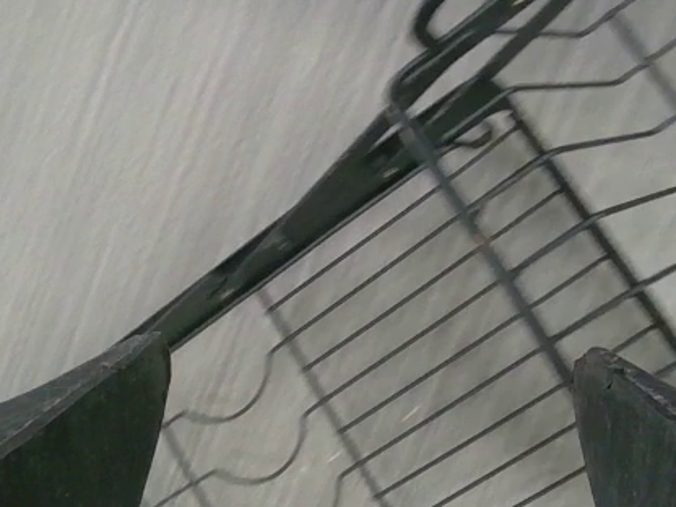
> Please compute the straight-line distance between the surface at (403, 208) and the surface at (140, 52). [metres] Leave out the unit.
0.200
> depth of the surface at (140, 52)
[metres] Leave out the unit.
0.439
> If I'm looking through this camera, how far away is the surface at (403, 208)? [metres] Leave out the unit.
0.355
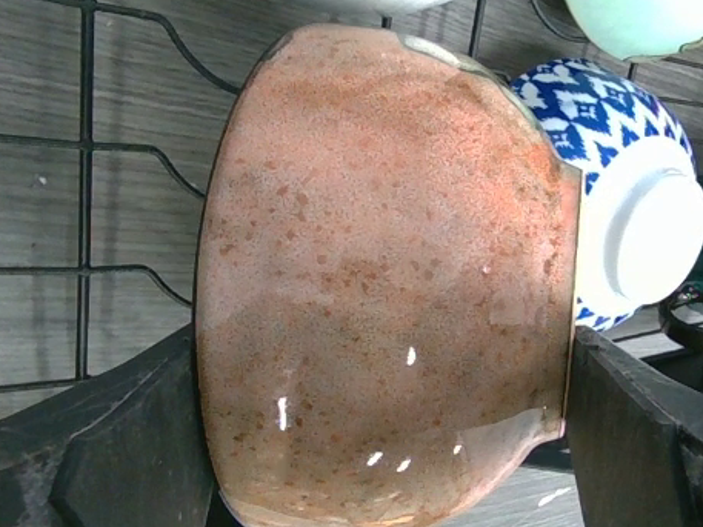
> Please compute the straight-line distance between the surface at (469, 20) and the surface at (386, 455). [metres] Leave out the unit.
0.193
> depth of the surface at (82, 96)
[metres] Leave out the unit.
0.195
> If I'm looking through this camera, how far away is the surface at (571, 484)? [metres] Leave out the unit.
0.406
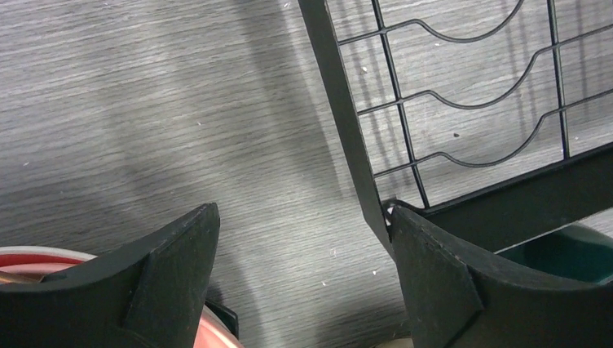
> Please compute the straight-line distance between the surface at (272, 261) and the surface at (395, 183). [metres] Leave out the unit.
0.091
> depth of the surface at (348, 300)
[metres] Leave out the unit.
0.240
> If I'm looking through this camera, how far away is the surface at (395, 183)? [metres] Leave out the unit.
0.219
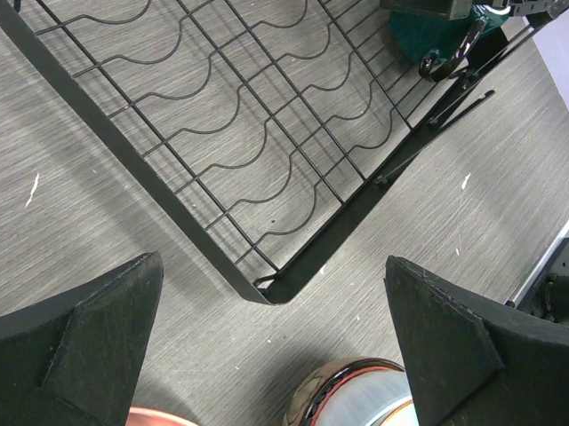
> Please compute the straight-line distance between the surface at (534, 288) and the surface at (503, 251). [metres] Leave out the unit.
0.066
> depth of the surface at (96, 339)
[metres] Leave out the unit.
0.094
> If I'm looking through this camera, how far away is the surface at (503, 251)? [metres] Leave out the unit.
0.481
